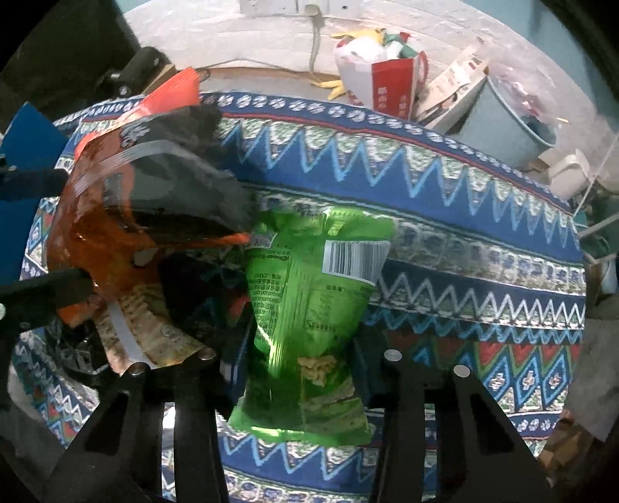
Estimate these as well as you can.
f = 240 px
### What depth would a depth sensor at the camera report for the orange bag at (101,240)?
about 78mm

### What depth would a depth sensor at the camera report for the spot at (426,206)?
about 136mm

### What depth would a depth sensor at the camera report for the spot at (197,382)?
about 61mm

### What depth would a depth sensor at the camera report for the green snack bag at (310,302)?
about 92mm

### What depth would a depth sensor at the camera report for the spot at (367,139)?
about 141mm

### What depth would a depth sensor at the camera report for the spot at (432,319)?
about 132mm

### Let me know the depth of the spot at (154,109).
about 122mm

